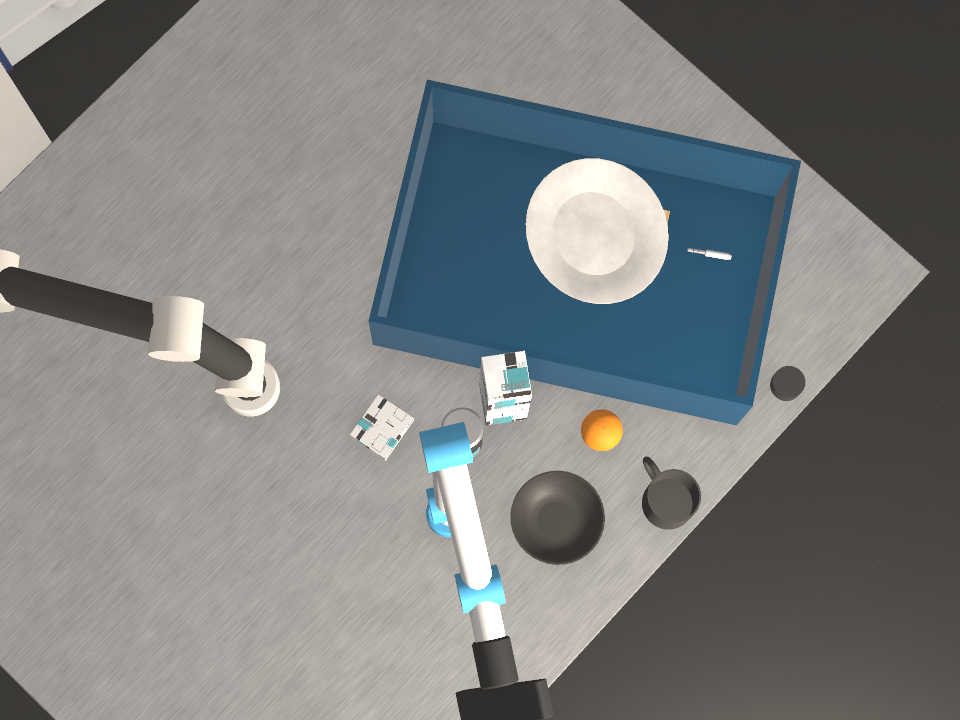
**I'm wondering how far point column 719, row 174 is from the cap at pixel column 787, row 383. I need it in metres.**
About 0.36 meters.

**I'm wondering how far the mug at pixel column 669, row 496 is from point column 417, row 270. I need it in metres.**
About 0.55 meters.

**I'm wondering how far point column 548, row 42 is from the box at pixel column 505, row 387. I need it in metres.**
About 0.67 meters.

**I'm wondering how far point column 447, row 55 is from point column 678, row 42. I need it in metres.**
About 0.98 meters.

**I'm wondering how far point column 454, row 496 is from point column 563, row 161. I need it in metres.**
About 0.85 meters.

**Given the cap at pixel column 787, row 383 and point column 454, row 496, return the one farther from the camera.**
The cap at pixel column 787, row 383.

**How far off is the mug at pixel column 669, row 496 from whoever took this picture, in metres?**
About 3.07 meters.

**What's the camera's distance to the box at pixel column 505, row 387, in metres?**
About 2.89 meters.

